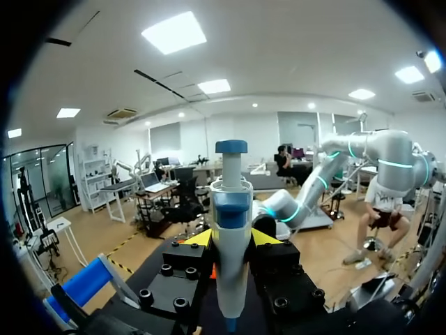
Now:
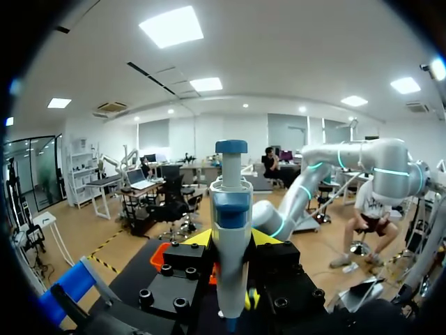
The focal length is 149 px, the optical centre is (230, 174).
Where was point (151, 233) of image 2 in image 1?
[166, 234]
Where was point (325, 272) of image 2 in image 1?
[338, 269]
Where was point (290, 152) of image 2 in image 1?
[301, 149]
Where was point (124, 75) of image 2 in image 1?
[131, 82]
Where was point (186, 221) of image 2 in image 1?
[201, 222]
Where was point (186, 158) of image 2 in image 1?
[199, 160]
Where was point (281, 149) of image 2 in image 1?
[292, 146]
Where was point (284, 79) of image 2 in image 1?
[291, 76]
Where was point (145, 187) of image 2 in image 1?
[159, 190]
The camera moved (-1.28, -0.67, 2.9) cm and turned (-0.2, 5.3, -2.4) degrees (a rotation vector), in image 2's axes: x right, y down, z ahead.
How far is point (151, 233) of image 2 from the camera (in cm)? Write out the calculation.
In image 1: (166, 234)
Lens distortion: too large to triangulate
Depth ~ 199.1 cm
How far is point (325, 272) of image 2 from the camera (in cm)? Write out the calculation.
In image 1: (338, 269)
Lens distortion: too large to triangulate
Depth ~ 110.9 cm
